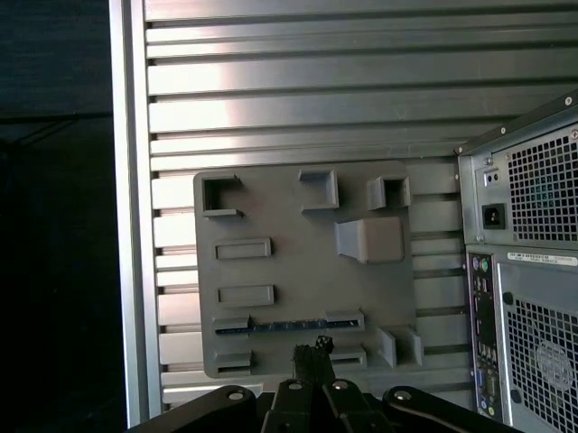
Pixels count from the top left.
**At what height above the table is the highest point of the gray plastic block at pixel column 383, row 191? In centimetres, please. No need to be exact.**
It reaches 5 centimetres.

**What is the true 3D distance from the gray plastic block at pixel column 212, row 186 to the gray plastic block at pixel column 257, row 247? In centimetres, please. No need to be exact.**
They're about 8 centimetres apart.

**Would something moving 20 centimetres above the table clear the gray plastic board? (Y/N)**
Y

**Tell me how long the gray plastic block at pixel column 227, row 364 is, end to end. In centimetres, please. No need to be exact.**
It's 3 centimetres long.

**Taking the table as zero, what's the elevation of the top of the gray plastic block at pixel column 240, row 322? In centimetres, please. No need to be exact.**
Its top is 3 centimetres up.

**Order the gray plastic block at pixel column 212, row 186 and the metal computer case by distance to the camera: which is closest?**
The metal computer case is the nearer one.

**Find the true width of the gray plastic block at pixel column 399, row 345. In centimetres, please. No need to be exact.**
It measures about 4 centimetres.

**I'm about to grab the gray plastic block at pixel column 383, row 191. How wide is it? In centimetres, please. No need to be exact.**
It measures about 4 centimetres.

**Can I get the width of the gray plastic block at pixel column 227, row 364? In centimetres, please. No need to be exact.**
2 centimetres or so.

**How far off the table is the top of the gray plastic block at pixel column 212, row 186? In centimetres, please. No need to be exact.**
It reaches 5 centimetres.

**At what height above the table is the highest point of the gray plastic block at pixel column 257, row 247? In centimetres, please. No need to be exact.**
Its top is 2 centimetres up.

